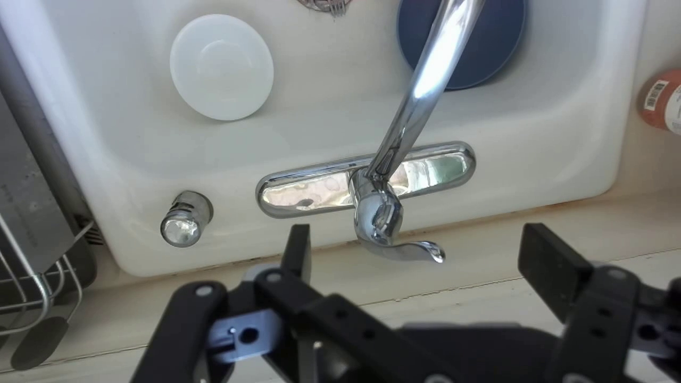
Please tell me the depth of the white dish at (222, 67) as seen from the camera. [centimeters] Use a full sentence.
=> Along the camera's viewing axis, the white dish at (222, 67) is 53.5 centimeters out.
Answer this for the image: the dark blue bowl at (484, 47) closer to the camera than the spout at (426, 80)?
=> no
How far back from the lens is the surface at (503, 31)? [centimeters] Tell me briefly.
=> The surface at (503, 31) is at a depth of 52.0 centimeters.
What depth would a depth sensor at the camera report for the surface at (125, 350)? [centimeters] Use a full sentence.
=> Relative to the camera, the surface at (125, 350) sits at a depth of 41.3 centimeters.
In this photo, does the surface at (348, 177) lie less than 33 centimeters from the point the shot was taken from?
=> no
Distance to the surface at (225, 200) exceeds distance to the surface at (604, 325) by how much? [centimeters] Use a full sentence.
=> Seen from the camera, the surface at (225, 200) lies further off than the surface at (604, 325) by about 35.8 centimeters.
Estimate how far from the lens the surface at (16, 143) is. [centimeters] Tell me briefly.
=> The depth at the surface at (16, 143) is 35.0 centimeters.
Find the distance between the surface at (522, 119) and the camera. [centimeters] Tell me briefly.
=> The surface at (522, 119) is at a depth of 44.1 centimeters.
